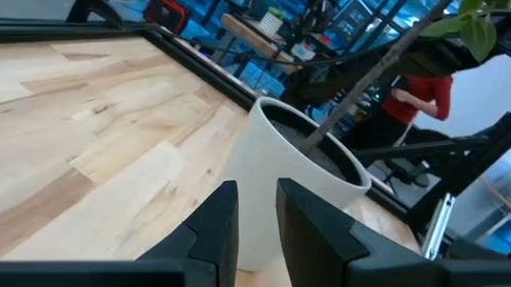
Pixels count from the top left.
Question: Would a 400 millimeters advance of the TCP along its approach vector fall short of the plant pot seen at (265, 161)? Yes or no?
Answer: No

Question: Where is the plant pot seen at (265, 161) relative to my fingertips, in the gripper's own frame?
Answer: Go 23 millimeters to the right, 62 millimeters down and 162 millimeters forward.

